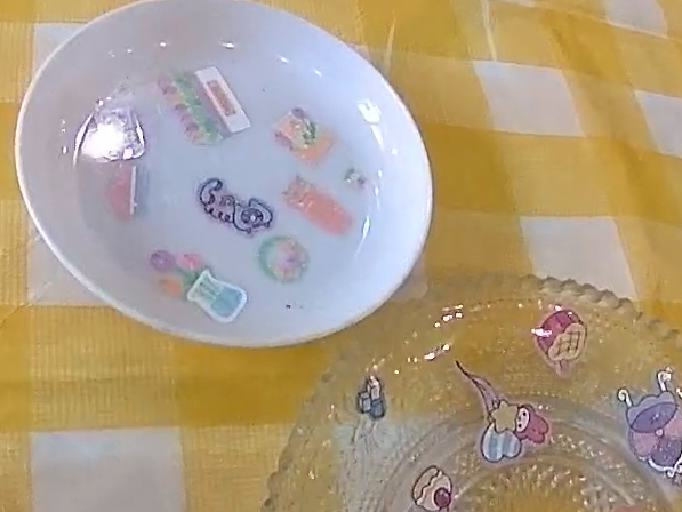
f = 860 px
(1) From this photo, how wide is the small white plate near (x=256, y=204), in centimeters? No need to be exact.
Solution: Maybe 10 centimeters.
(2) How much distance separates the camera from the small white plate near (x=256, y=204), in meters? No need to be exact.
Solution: 0.20 meters from the camera.
